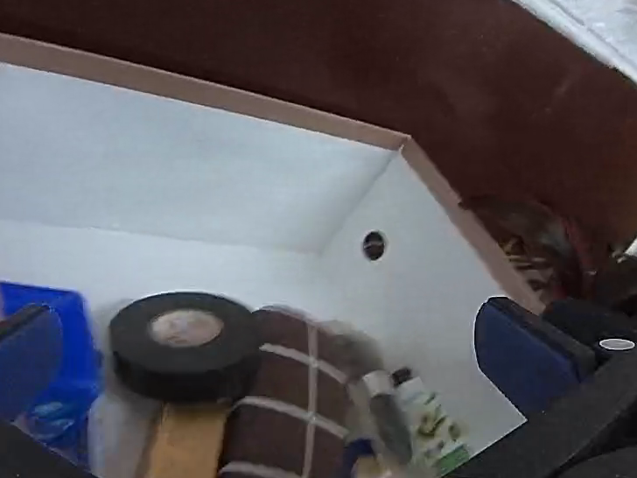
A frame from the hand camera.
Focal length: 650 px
Relative to the black tape roll at <182, 343>, is steering to the right a move away from or toward it?

Away from.

Which side of the brown checked cloth roll at <296, 398>, left or right from the camera's view, can a gripper come in from sideways with no risk of bumping the black tape roll at <182, 343>?

Right.

